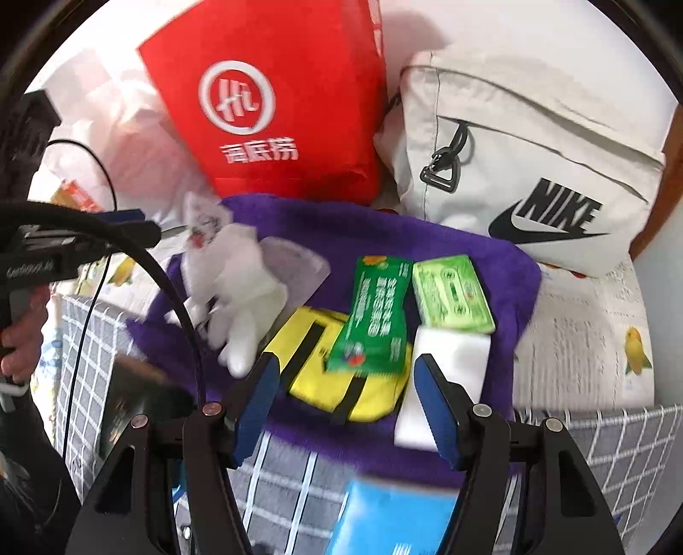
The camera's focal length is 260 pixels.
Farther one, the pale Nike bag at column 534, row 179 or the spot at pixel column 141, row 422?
the pale Nike bag at column 534, row 179

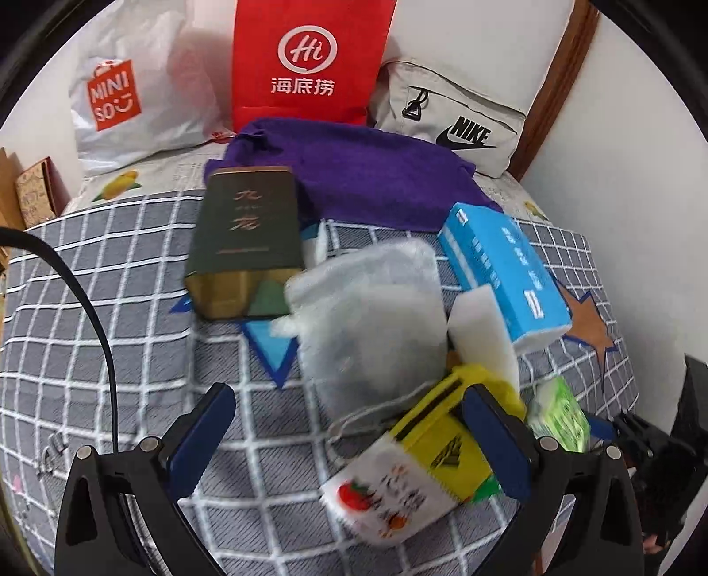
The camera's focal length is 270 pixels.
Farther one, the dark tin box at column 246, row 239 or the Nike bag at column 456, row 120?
the Nike bag

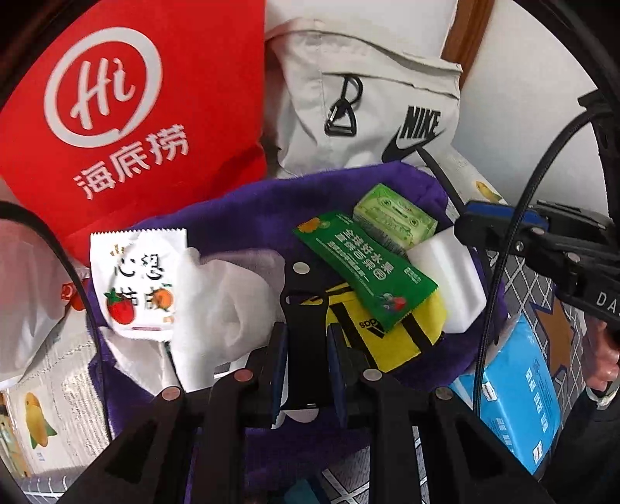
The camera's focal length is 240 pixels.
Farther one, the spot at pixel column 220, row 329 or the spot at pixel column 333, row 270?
the spot at pixel column 333, row 270

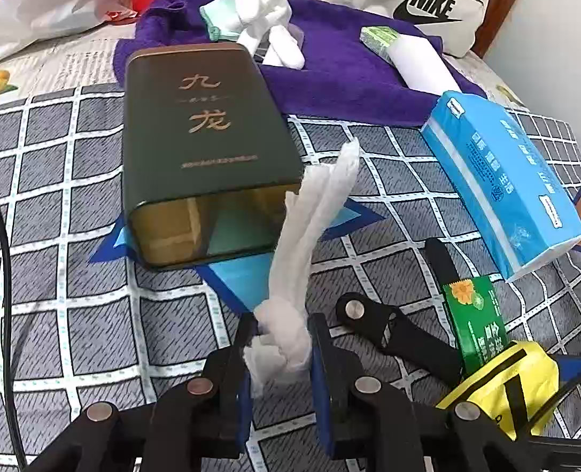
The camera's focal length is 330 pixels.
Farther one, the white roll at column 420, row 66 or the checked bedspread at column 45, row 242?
the white roll

